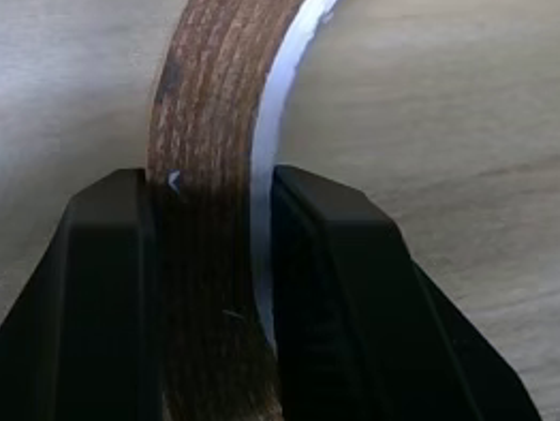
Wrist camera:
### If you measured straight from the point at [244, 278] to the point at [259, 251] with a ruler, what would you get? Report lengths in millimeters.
It's about 4 millimeters.

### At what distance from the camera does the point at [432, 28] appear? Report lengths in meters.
About 0.11 meters.

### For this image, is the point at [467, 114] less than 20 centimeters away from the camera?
Yes

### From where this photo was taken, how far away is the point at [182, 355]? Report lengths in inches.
The camera is 4 inches from the point at [182, 355].

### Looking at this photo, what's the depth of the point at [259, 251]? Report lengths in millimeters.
97 millimeters.

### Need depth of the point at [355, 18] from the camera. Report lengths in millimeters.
111 millimeters or so.

